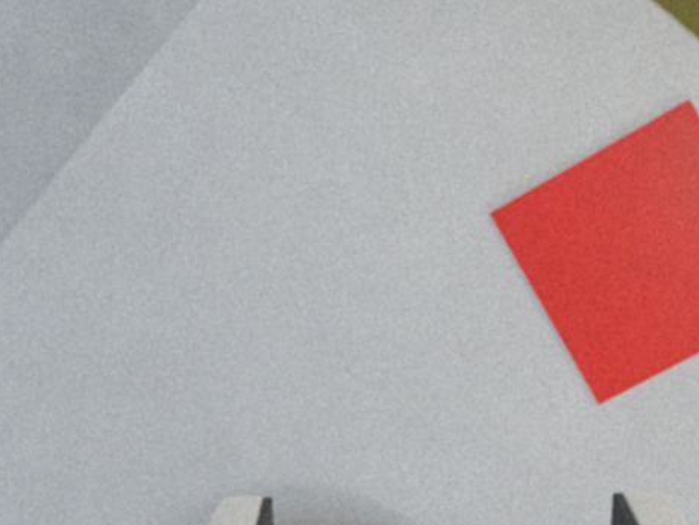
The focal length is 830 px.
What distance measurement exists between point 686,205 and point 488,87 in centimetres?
10.6

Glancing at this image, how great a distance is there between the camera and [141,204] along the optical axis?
42.6 centimetres

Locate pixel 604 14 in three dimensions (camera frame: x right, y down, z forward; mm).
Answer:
(118, -115, 379)

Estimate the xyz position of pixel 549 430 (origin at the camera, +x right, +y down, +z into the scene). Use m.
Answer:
(0.096, 0.080, 0.391)

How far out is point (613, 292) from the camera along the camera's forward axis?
380 millimetres

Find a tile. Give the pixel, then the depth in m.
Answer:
(646,254), 0.377 m

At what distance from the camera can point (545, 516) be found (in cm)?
39.3

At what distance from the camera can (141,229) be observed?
42.7cm

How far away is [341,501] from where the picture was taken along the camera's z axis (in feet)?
1.352

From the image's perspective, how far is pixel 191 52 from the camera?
418mm

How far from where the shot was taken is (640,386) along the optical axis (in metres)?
0.382

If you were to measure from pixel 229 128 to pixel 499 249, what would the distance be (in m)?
0.147

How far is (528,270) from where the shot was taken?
15.25 inches
